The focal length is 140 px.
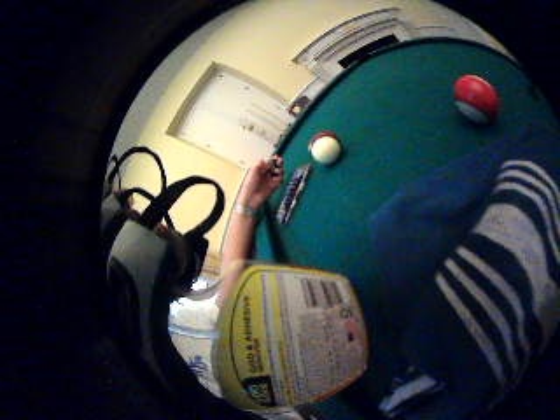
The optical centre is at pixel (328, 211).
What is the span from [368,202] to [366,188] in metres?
0.021

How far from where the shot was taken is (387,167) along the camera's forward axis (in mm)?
161

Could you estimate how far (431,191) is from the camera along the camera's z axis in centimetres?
9.9

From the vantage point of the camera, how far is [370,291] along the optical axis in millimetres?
118

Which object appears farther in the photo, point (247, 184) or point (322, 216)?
point (247, 184)

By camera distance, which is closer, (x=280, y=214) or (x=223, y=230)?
(x=280, y=214)

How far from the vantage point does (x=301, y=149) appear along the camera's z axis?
0.411m

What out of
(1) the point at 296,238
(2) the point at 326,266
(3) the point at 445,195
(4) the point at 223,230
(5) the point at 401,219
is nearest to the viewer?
(3) the point at 445,195

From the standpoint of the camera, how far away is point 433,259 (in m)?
0.079

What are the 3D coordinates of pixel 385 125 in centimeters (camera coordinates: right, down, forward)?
(9.4, -14.2, 19.5)

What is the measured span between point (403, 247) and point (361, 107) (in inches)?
12.94

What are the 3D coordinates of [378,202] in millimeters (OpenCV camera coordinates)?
(56, -11, 152)

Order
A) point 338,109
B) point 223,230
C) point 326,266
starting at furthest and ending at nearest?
point 223,230 > point 338,109 > point 326,266

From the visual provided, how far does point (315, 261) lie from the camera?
18.8 centimetres

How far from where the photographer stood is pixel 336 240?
0.578 ft

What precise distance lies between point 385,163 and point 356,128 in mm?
136

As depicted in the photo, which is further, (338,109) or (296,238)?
(338,109)

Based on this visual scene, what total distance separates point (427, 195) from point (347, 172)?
13.4cm

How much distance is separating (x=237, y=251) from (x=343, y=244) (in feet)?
0.759

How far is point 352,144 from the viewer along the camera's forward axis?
235mm

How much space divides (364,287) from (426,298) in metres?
0.062

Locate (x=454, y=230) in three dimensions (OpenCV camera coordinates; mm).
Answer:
(86, 13, 73)

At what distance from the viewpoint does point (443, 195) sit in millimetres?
88
